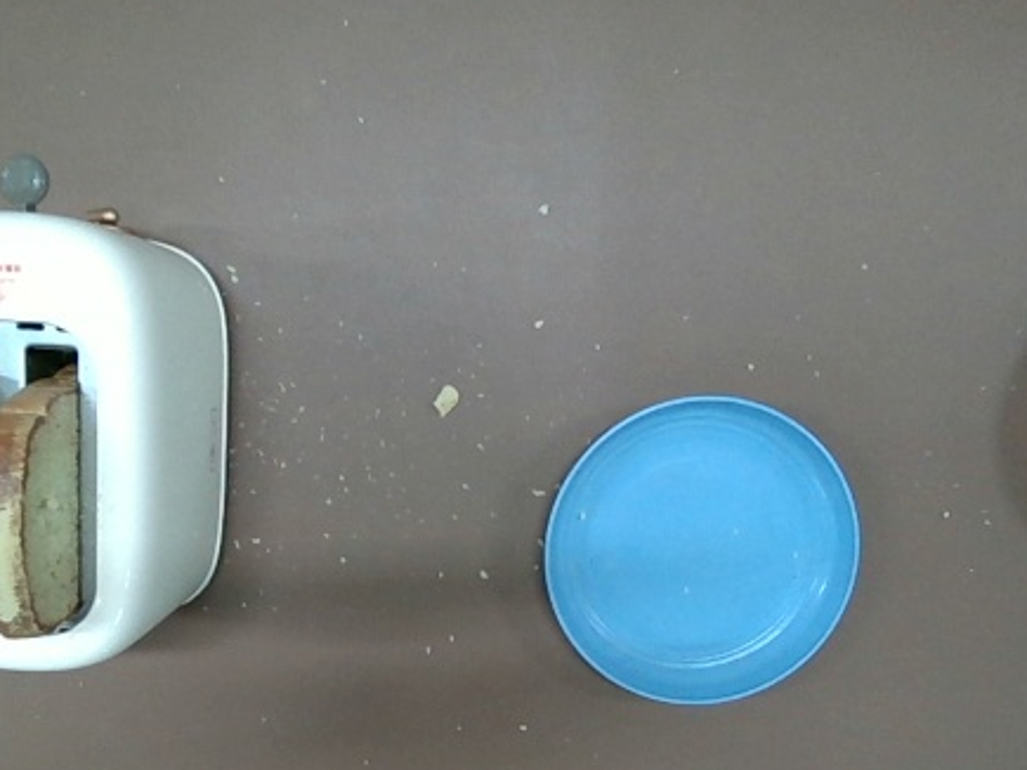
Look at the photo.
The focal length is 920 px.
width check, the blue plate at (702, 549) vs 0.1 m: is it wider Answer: yes
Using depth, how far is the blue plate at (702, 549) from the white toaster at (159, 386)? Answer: 35.0 cm
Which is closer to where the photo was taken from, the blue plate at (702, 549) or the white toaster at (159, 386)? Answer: the white toaster
